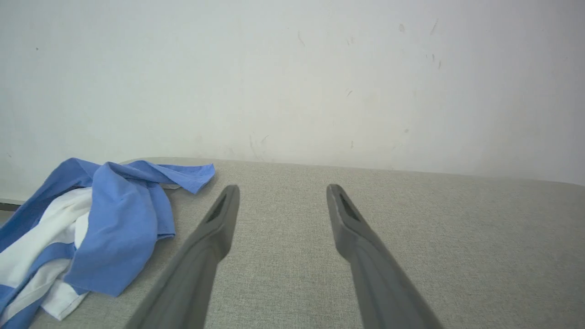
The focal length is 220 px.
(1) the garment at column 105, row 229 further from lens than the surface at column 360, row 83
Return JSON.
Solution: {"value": false}
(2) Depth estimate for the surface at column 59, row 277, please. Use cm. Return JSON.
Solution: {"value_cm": 22.4}
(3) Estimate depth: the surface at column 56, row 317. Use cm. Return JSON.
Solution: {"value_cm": 19.5}
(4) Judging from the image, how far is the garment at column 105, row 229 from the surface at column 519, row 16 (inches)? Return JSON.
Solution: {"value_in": 29.6}
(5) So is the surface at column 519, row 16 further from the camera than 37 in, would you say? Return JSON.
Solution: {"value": false}
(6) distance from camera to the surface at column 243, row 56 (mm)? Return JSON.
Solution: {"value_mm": 498}
